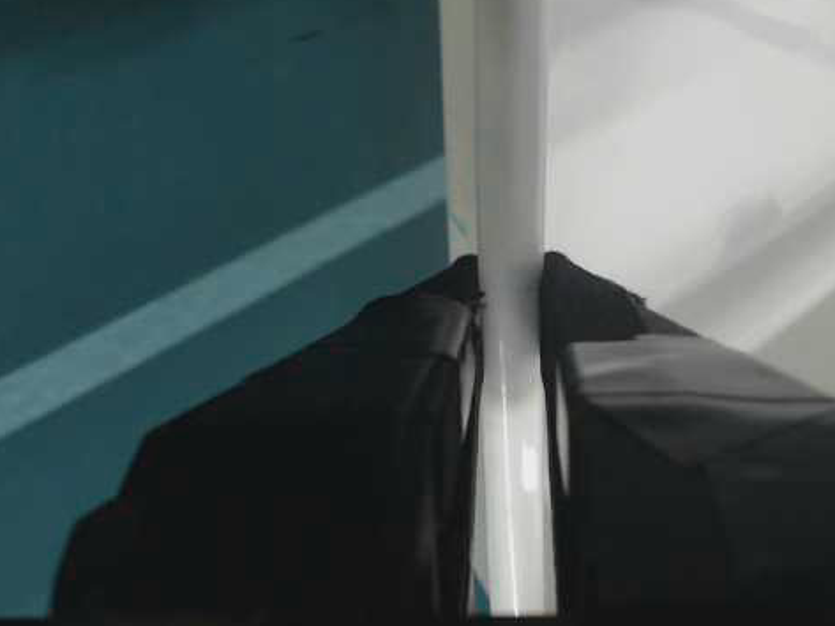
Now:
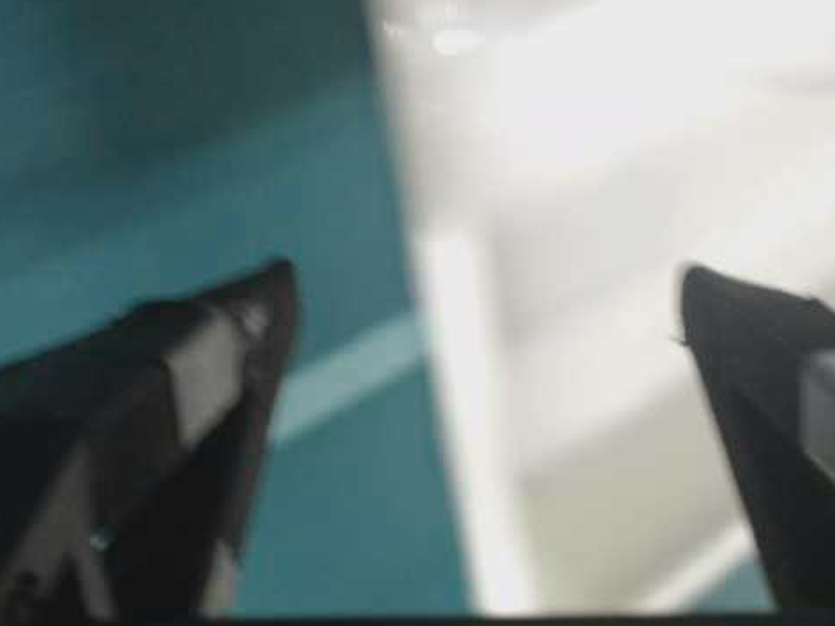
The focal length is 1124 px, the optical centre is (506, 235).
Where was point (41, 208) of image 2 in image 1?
out of view
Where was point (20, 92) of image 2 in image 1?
out of view
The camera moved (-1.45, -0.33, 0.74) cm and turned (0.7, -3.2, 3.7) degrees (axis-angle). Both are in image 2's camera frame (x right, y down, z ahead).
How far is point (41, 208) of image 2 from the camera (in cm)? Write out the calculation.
In image 1: out of view, so can't triangulate
Estimated depth ≈ 18.5 cm
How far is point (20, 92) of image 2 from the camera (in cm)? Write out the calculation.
In image 1: out of view, so can't triangulate
Estimated depth ≈ 17.7 cm
